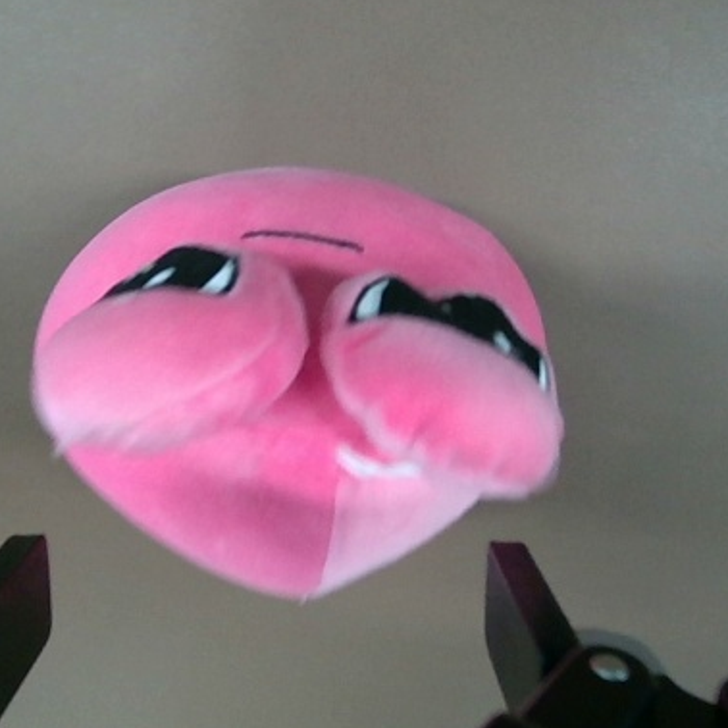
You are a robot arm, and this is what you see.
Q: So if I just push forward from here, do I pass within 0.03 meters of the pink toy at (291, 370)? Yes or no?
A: No
